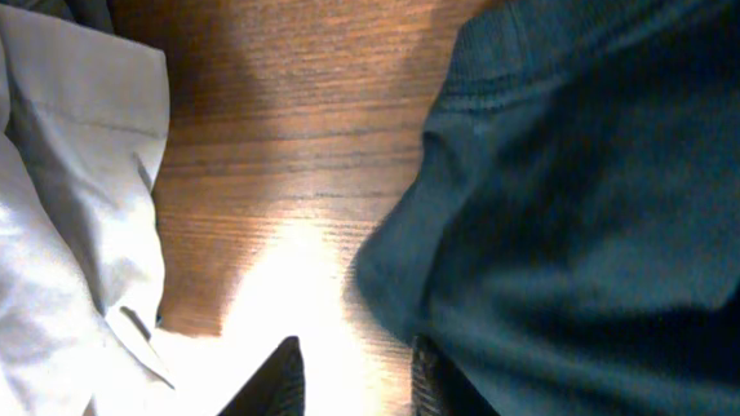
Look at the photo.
the table at <296, 129> distance to camera ... 140 mm
real distance the table at <296, 129> to the spot at <261, 280> ... 64 mm
depth of the spot at <442, 282> ... 138 mm
